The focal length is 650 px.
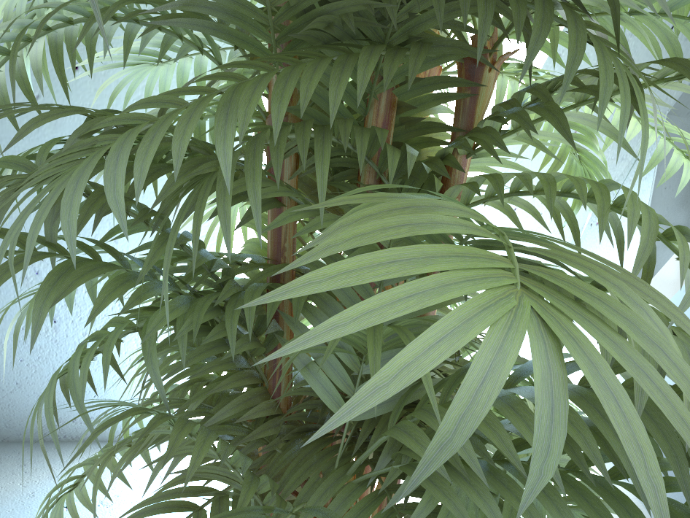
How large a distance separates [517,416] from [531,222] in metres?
1.68

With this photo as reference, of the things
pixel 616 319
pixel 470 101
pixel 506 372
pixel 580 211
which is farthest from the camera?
pixel 580 211

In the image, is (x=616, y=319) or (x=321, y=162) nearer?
(x=616, y=319)

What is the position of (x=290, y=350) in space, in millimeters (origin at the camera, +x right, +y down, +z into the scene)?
(-17, 28, 198)

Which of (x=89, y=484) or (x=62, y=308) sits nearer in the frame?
(x=62, y=308)

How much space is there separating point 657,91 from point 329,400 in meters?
1.58

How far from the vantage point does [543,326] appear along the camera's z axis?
0.21 m

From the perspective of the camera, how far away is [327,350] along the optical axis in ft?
1.23

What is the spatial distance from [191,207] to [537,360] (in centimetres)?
40

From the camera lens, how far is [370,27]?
529 millimetres

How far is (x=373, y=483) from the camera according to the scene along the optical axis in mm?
543

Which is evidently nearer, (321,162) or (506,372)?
(506,372)

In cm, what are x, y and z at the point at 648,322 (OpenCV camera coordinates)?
(11, 2, 23)

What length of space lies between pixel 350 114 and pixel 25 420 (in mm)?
2098

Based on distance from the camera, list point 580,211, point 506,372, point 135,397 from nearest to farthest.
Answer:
point 506,372
point 580,211
point 135,397

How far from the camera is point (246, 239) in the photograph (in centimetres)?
100

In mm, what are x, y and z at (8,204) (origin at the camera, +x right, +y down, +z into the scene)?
(-259, -42, 495)

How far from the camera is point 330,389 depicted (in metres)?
0.53

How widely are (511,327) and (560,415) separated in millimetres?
30

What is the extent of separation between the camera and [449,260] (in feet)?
0.75

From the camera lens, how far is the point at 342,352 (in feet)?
1.74

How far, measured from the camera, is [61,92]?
1415 mm

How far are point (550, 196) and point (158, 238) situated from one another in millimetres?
305
